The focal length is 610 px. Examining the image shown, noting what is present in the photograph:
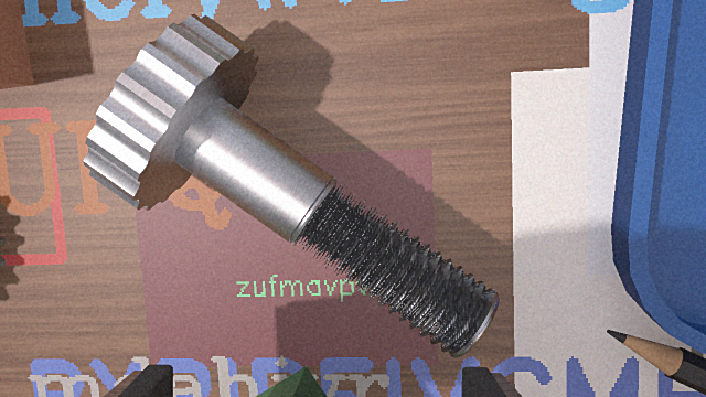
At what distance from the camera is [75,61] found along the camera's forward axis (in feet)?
0.577

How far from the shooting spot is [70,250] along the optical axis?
0.605 ft

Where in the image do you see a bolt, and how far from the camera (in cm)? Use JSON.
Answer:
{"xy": [266, 178], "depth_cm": 14.1}

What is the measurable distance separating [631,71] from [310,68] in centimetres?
8.4

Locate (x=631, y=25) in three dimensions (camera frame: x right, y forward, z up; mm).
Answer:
(72, 159, 45)

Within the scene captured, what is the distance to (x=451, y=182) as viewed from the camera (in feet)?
0.557

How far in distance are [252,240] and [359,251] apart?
1.85 inches

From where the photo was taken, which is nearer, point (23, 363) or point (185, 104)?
point (185, 104)

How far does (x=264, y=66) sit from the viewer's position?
170 millimetres

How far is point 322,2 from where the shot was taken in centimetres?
16.6

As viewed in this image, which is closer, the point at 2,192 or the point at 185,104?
the point at 185,104

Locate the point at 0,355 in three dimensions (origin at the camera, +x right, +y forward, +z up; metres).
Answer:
(-0.110, 0.192, -0.049)

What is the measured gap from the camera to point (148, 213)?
0.591 feet

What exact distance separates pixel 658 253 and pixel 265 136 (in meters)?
0.108

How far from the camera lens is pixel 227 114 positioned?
0.144m

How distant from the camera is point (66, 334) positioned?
18.9cm

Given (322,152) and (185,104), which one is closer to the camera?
(185,104)
